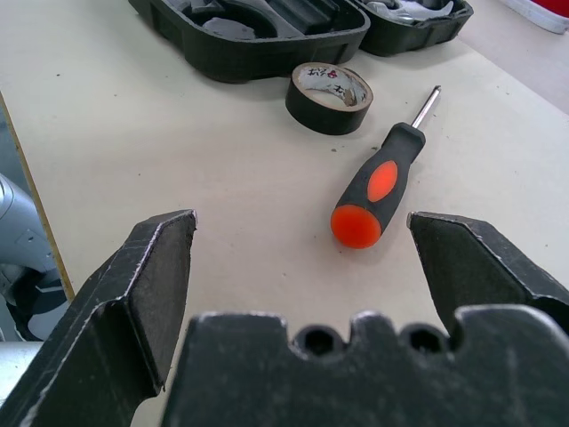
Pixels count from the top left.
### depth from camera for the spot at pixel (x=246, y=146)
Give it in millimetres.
Approximately 190 millimetres.

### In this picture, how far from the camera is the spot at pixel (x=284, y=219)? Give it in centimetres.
Approximately 16.6 centimetres.

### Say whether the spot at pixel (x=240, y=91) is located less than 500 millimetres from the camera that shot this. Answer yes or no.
Yes.

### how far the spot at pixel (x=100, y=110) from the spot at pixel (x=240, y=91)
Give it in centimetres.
Approximately 8.1 centimetres.

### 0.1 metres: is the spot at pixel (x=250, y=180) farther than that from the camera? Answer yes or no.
Yes.

